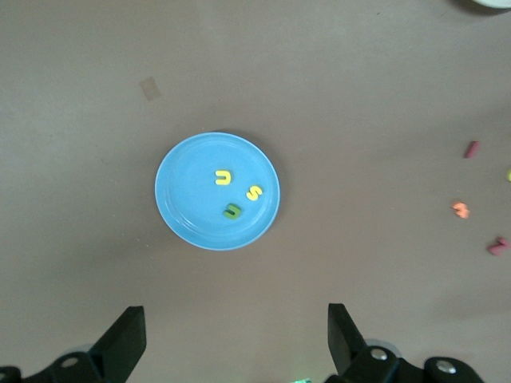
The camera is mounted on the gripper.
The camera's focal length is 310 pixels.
Q: the blue plate at [213, 215], width
I need it in cm. Format: JSON
A: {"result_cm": 19.8}
